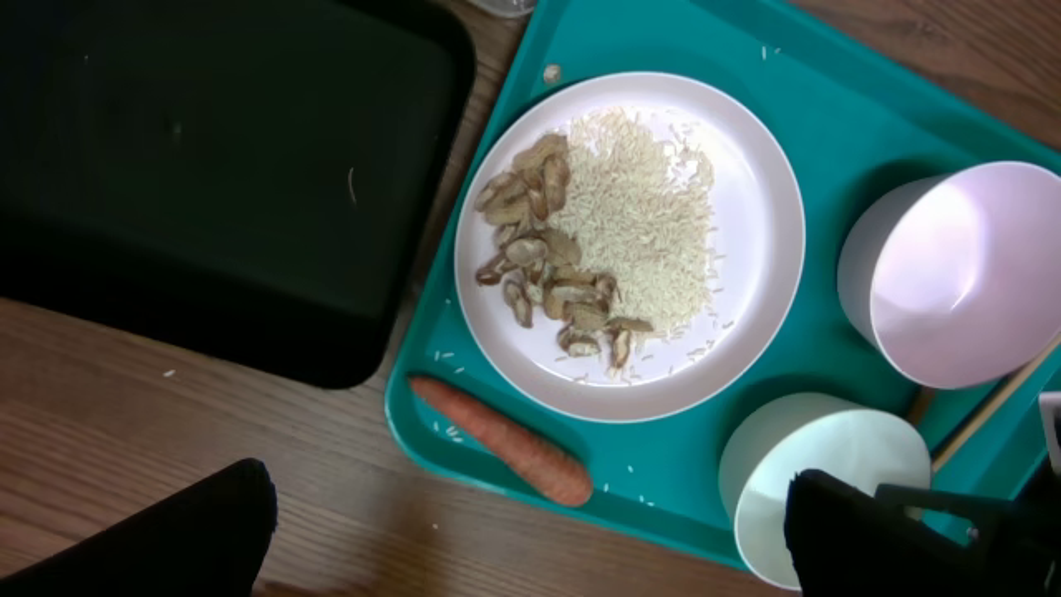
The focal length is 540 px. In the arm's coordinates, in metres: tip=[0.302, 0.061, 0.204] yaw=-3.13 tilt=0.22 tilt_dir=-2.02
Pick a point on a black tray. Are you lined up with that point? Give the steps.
Black tray: pixel (196, 110)
Going straight down, the gripper lands at: (492, 267)
Offset right in the picture ≈ -0.144 m
Offset up in the picture ≈ 0.079 m
Picture right, in the arm's axes = (cos(yaw), sin(yaw)) = (cos(-3.13), sin(-3.13)) = (-1.000, -0.012)
Picture up, in the arm's axes = (-sin(yaw), cos(yaw)) = (0.012, -1.000)
Move = offset right × picture right + offset up × picture up = -0.144 × (-1.000, -0.012) + 0.079 × (0.012, -1.000) = (0.145, -0.077) m
Target = tip + move = (0.302, 0.061) + (0.145, -0.077) = (0.447, -0.016) m
Distance to move = √(0.145² + (-0.077)²) = 0.164 m
Lined up (within 0.02 m)? 0.164 ≥ 0.02, so no
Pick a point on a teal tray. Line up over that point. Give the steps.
Teal tray: pixel (871, 130)
Going straight down, the gripper lands at: (492, 267)
Offset right in the picture ≈ 0.209 m
Offset up in the picture ≈ 0.076 m
Picture right, in the arm's axes = (cos(yaw), sin(yaw)) = (cos(-3.13), sin(-3.13)) = (-1.000, -0.012)
Picture up, in the arm's axes = (-sin(yaw), cos(yaw)) = (0.012, -1.000)
Move = offset right × picture right + offset up × picture up = 0.209 × (-1.000, -0.012) + 0.076 × (0.012, -1.000) = (-0.208, -0.079) m
Target = tip + move = (0.302, 0.061) + (-0.208, -0.079) = (0.094, -0.018) m
Distance to move = √((-0.208)² + (-0.079)²) = 0.222 m
Lined up already (within 0.02 m)? 0.222 ≥ 0.02, so no
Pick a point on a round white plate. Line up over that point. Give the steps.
Round white plate: pixel (698, 362)
Going straight down, the gripper lands at: (492, 267)
Offset right in the picture ≈ 0.121 m
Offset up in the picture ≈ -0.058 m
Picture right, in the arm's axes = (cos(yaw), sin(yaw)) = (cos(-3.13), sin(-3.13)) = (-1.000, -0.012)
Picture up, in the arm's axes = (-sin(yaw), cos(yaw)) = (0.012, -1.000)
Move = offset right × picture right + offset up × picture up = 0.121 × (-1.000, -0.012) + (-0.058) × (0.012, -1.000) = (-0.122, 0.057) m
Target = tip + move = (0.302, 0.061) + (-0.122, 0.057) = (0.180, 0.118) m
Distance to move = √((-0.122)² + 0.057²) = 0.135 m
Lined up already (within 0.02 m)? 0.135 ≥ 0.02, so no
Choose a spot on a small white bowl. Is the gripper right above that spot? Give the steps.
Small white bowl: pixel (949, 281)
Going straight down, the gripper lands at: (492, 267)
Offset right in the picture ≈ 0.274 m
Offset up in the picture ≈ -0.009 m
Picture right, in the arm's axes = (cos(yaw), sin(yaw)) = (cos(-3.13), sin(-3.13)) = (-1.000, -0.012)
Picture up, in the arm's axes = (-sin(yaw), cos(yaw)) = (0.012, -1.000)
Move = offset right × picture right + offset up × picture up = 0.274 × (-1.000, -0.012) + (-0.009) × (0.012, -1.000) = (-0.274, 0.006) m
Target = tip + move = (0.302, 0.061) + (-0.274, 0.006) = (0.028, 0.067) m
Distance to move = √((-0.274)² + 0.006²) = 0.274 m
Lined up (within 0.02 m)? 0.274 ≥ 0.02, so no
